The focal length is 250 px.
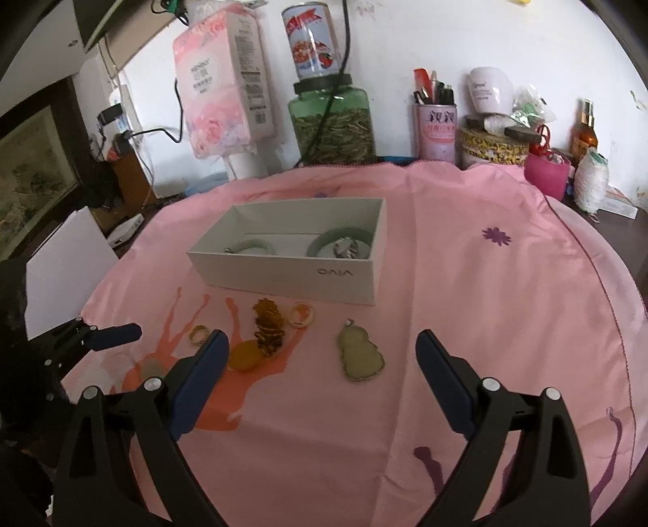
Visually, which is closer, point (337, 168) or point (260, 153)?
point (337, 168)

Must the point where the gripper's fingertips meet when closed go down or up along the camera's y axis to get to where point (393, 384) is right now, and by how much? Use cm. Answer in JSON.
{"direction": "down", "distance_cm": 3.9}

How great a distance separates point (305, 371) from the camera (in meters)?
0.163

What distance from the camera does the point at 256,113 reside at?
1.081 feet

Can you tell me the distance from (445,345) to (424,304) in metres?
0.039

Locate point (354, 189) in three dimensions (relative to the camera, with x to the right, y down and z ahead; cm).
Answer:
(4.6, -10.7, 33.9)

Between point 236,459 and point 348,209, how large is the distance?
0.786ft

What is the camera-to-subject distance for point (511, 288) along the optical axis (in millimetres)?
168

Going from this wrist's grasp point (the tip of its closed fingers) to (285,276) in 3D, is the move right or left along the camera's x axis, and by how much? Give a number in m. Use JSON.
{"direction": "left", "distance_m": 0.031}

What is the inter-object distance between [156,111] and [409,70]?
1.862 ft

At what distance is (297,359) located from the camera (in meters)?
0.172

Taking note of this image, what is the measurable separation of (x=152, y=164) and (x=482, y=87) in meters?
0.777

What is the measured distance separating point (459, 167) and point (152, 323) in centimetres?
46.2

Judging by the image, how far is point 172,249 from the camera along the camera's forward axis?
0.341m

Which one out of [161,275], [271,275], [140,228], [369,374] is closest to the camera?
[369,374]

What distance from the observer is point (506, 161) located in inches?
9.20

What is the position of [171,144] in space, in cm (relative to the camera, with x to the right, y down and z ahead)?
(-38.1, -30.9, 49.2)

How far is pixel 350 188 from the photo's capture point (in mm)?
340

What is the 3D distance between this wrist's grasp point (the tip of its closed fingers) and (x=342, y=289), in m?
0.066

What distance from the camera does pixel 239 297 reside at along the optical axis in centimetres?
23.3

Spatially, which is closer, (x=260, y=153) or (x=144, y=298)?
(x=144, y=298)

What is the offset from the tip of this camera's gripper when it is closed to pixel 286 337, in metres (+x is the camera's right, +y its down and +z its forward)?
(-0.028, 0.019, 0.059)

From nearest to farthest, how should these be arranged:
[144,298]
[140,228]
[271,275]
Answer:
[271,275] < [144,298] < [140,228]

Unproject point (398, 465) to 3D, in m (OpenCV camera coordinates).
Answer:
(0.043, 0.112, 0.101)

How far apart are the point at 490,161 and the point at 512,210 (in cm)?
6.9

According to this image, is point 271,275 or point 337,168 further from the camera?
point 337,168

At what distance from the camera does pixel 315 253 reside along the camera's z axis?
0.256 metres
